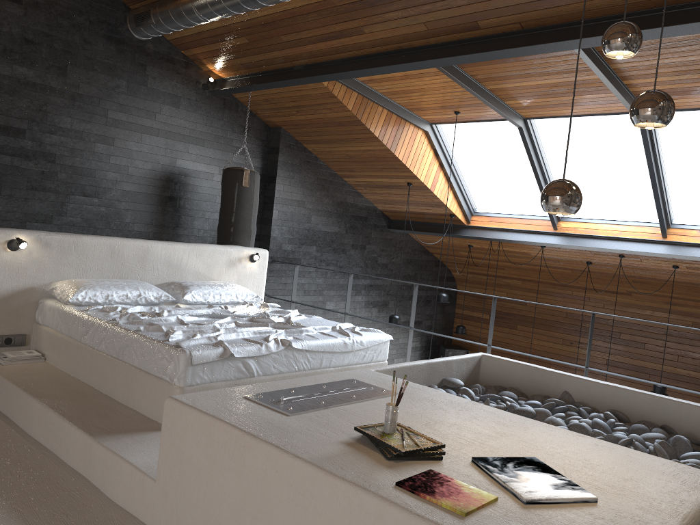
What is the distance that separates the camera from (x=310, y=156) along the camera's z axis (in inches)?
323

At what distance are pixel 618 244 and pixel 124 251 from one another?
561cm

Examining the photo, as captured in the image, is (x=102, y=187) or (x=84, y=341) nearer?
(x=84, y=341)

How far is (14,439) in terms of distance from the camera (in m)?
3.39

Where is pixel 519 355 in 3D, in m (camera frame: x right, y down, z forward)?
(2.93, 1.62, 10.44)

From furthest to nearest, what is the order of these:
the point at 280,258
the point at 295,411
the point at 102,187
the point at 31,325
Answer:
the point at 280,258, the point at 102,187, the point at 31,325, the point at 295,411

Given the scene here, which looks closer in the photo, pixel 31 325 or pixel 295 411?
pixel 295 411

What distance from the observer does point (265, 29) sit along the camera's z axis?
5.78m

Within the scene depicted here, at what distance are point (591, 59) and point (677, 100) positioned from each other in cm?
128

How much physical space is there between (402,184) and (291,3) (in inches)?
132

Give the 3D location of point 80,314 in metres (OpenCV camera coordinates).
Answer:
(-1.80, 0.35, 4.06)

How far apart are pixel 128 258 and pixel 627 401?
3.86 meters

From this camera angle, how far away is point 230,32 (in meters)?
6.07

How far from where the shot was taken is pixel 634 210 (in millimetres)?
7205

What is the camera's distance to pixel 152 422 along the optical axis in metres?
3.30

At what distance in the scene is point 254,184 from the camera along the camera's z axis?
6743mm

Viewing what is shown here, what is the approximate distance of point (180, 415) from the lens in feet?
8.11

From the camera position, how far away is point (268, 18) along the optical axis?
5594 mm

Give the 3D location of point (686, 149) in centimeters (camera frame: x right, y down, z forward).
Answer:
(346, -115, 623)

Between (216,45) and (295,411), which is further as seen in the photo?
(216,45)

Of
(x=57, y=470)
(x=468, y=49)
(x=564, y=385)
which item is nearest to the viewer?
(x=57, y=470)

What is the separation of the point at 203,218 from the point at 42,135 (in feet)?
6.63

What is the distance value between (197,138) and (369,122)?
6.62ft
